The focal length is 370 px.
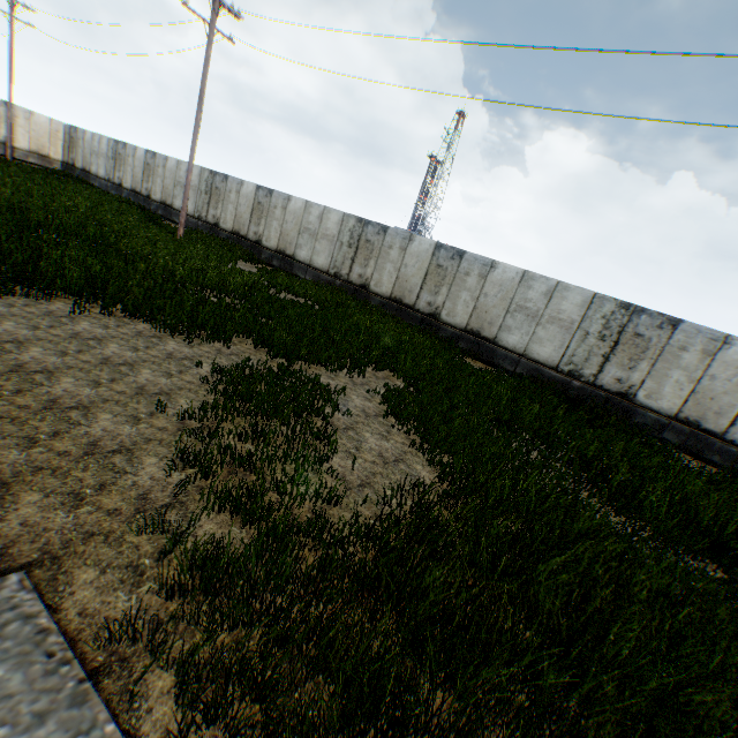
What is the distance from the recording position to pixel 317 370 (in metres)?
8.10

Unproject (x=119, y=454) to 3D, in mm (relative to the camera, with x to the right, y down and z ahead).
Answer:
(-2671, 919, 3947)

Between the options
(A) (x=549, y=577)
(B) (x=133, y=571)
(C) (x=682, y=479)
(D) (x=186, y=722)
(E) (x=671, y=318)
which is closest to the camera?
(D) (x=186, y=722)

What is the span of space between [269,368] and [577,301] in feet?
36.0

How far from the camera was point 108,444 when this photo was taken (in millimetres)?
4035

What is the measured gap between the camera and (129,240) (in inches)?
480

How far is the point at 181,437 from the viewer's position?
164 inches

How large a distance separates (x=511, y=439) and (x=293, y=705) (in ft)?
21.0

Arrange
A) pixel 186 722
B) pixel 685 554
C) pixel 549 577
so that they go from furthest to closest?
pixel 685 554 > pixel 549 577 > pixel 186 722

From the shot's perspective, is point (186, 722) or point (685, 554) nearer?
point (186, 722)

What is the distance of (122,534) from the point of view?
123 inches

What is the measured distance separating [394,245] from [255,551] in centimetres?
1472

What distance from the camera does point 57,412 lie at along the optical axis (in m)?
4.24

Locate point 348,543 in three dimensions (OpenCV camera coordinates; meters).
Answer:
(-0.20, 1.73, 3.65)

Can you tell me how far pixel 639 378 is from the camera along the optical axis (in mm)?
12086

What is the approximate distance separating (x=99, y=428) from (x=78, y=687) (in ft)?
9.40

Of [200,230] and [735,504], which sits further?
[200,230]

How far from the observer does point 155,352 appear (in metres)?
6.41

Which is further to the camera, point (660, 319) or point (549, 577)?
point (660, 319)

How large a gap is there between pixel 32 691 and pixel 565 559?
4.55 meters

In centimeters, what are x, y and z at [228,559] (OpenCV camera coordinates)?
(-119, 162, 313)

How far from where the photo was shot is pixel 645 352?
39.1ft

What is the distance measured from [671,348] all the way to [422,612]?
12.8m
